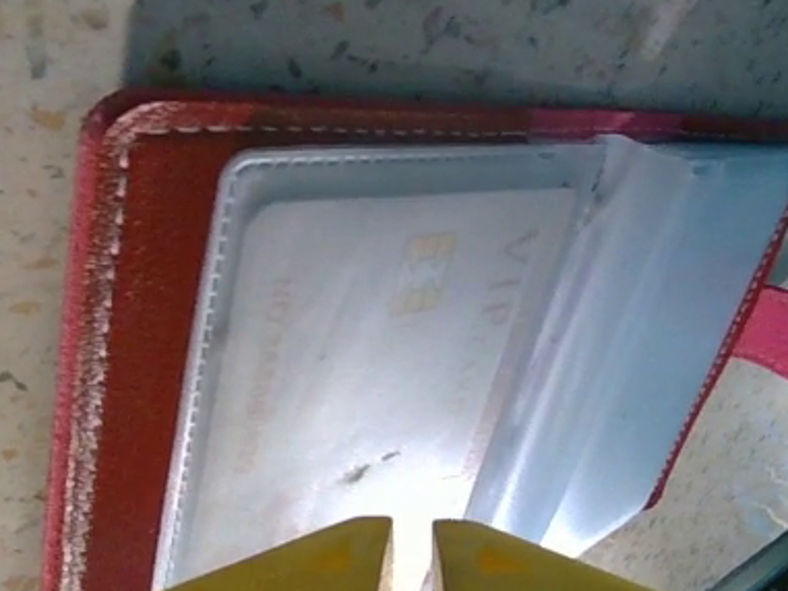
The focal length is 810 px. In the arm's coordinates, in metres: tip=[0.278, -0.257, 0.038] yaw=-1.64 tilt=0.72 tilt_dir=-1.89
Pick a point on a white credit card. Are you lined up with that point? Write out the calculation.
White credit card: pixel (367, 339)
Spot straight below the gripper: (314, 458)
Error right in the image ≈ 0.010 m
Error up in the image ≈ 0.016 m
Image right, in the arm's axes = (cos(yaw), sin(yaw)) = (cos(-1.64), sin(-1.64)) = (-0.069, -0.998)
Image up, in the arm's axes = (-sin(yaw), cos(yaw)) = (0.998, -0.069)
Move = error right × image right + error up × image up = 0.010 × (-0.069, -0.998) + 0.016 × (0.998, -0.069) = (0.015, -0.011) m
Goal = tip + move = (0.278, -0.257) + (0.015, -0.011) = (0.293, -0.268) m
Length of the move = √(0.015² + (-0.011)²) = 0.019 m
Lined up (within 0.02 m)? 0.019 < 0.02, so yes
